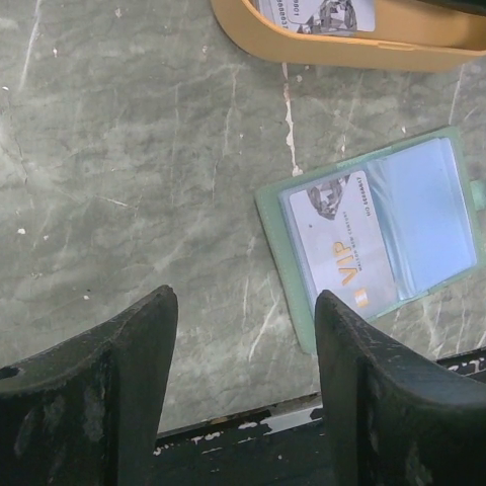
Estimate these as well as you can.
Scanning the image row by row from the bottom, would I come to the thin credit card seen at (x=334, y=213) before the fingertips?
no
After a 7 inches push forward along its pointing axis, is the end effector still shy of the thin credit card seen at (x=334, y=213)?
no
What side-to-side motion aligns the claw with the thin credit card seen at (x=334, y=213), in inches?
1.9 to the right
